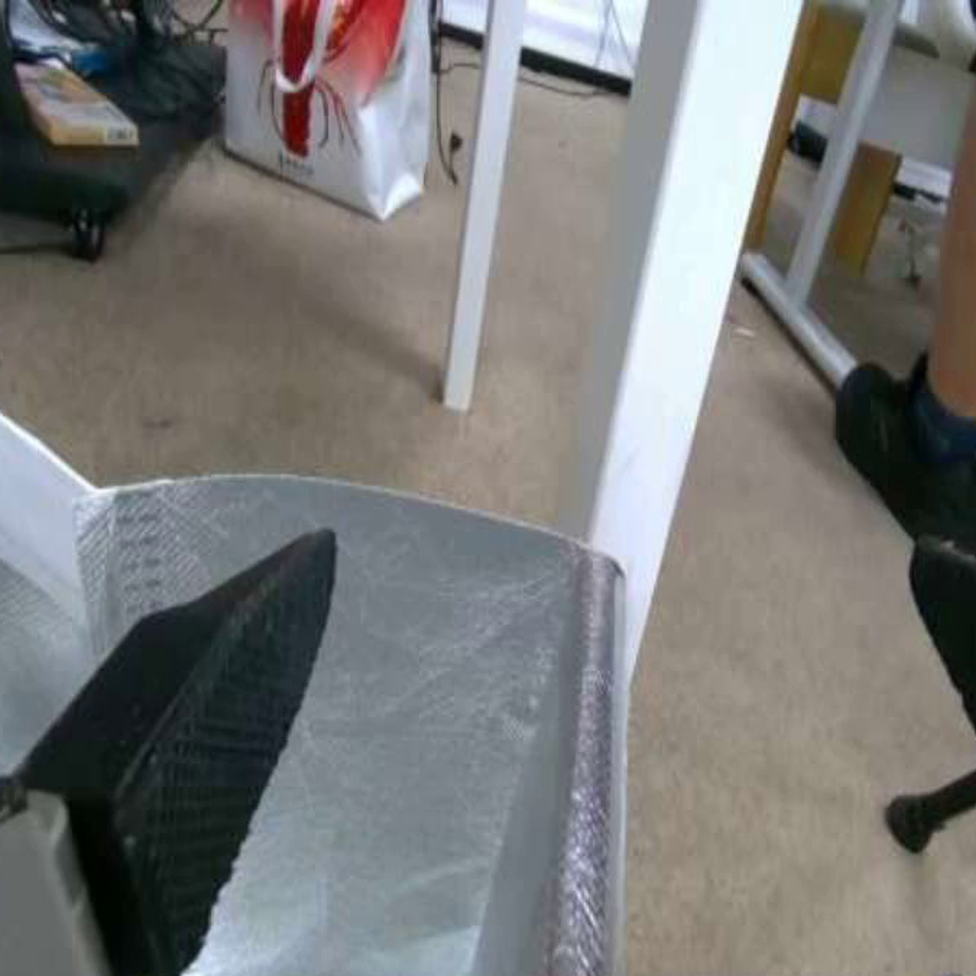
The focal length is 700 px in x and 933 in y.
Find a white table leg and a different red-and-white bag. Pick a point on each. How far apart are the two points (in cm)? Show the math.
White table leg: at (715, 55), depth ≈ 16.3 cm
Different red-and-white bag: at (328, 113), depth ≈ 110.7 cm
Offset in the image plane ≈ 56.8 cm
Depth offset = 110.7 - 16.3 = 94.4 cm
Straight-line distance = √(offset in the image plane² + depth offset²) = √(56.8² + 94.4²) = 110.2 cm
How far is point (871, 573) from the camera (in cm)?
79.7
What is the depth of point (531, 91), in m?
2.378
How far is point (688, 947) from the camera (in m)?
0.435
